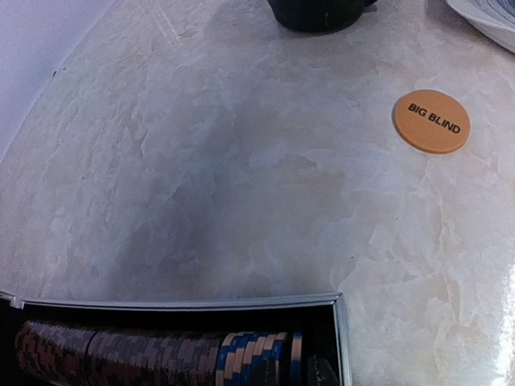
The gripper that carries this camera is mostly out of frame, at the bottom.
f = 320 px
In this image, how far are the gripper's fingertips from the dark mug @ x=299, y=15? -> 0.236 meters.
